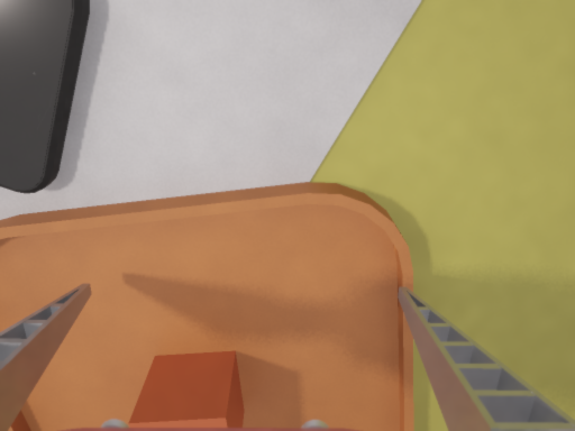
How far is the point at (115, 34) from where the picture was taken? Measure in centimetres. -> The point at (115, 34) sits about 12.6 centimetres away.
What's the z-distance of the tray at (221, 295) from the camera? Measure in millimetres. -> Its depth is about 158 millimetres.
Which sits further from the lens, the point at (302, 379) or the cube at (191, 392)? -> Probably the point at (302, 379).
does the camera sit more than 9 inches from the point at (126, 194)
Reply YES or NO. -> NO
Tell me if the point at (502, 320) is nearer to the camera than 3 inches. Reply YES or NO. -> NO
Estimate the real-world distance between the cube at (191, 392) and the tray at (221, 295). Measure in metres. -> About 0.034 metres apart.
